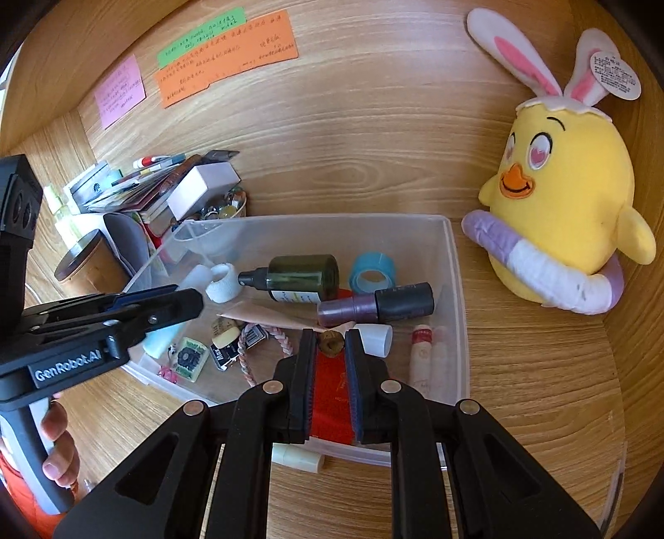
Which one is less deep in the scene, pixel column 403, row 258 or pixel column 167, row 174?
pixel column 403, row 258
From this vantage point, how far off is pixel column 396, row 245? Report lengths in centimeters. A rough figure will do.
20 centimetres
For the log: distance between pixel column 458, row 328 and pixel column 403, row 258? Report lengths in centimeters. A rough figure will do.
10 centimetres
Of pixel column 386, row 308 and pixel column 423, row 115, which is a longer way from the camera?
pixel column 423, row 115
